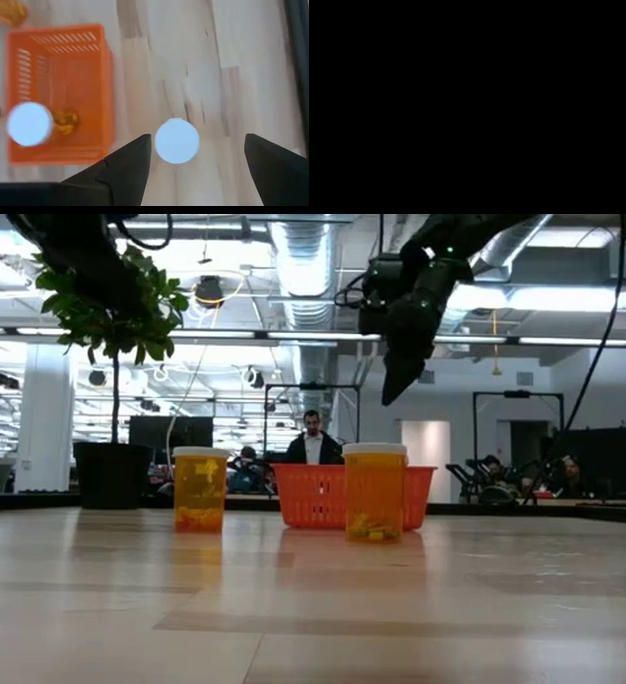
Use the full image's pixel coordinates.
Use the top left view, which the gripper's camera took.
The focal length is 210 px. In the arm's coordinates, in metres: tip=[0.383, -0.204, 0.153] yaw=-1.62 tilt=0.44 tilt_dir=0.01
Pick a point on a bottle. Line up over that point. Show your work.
Bottle: pixel (177, 141)
Spot straight below the gripper: (191, 132)
Error right in the picture ≈ -0.014 m
Error up in the picture ≈ -0.009 m
Picture right, in the arm's axes = (cos(yaw), sin(yaw)) = (cos(-1.62), sin(-1.62)) = (-0.049, -0.999)
Picture up, in the arm's axes = (-sin(yaw), cos(yaw)) = (0.999, -0.049)
Move = error right × picture right + error up × picture up = -0.014 × (-0.049, -0.999) + (-0.009) × (0.999, -0.049) = (-0.008, 0.014) m
New position = tip + move = (0.383, -0.204) + (-0.008, 0.014) = (0.375, -0.190) m
Distance to move = √((-0.008)² + 0.014²) = 0.016 m
Lined up before the move (within 0.02 m)? 0.016 < 0.02, so yes
